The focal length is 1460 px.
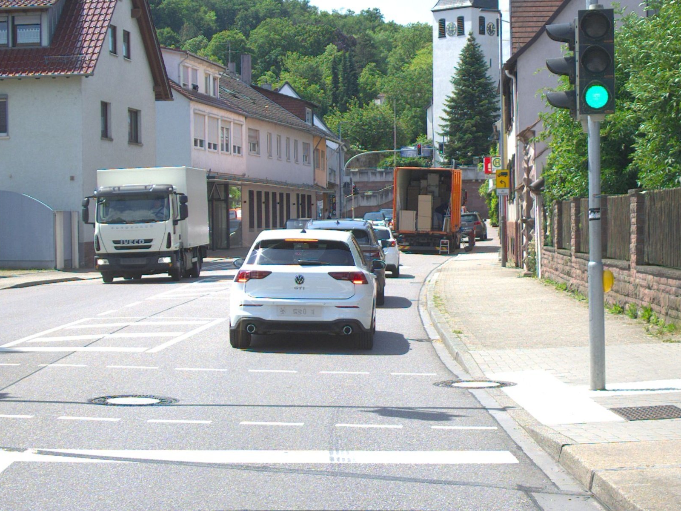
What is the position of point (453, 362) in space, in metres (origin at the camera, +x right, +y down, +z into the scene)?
(1.25, 1.17, 16.15)

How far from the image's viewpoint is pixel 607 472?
8342 millimetres

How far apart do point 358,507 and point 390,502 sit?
0.72 feet

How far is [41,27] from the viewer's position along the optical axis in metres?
55.8

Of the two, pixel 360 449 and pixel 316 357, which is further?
pixel 316 357

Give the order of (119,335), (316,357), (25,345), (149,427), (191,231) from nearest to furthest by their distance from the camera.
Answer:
(149,427)
(316,357)
(25,345)
(119,335)
(191,231)

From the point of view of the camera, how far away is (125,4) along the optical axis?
53.0m

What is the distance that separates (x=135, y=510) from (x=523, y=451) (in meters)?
3.17

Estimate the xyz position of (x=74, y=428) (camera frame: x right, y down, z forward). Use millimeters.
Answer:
(-1958, 1264, 10700)

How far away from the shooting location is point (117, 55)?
53.5 m

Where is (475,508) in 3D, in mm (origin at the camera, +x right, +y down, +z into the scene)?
(726, 1352, 7863)

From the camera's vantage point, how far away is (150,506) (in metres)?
7.80

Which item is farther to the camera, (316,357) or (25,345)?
(25,345)

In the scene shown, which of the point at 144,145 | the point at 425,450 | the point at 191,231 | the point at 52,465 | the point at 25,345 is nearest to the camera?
the point at 52,465

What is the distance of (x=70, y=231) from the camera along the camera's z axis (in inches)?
1933

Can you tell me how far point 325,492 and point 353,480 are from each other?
1.50 ft

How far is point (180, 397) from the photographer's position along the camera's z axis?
1261cm

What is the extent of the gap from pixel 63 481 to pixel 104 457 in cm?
89

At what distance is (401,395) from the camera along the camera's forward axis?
12909 mm

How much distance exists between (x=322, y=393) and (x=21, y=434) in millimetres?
3536

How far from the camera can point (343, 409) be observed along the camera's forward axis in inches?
467

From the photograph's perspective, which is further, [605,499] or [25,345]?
[25,345]

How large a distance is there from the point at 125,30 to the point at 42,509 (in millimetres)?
48668
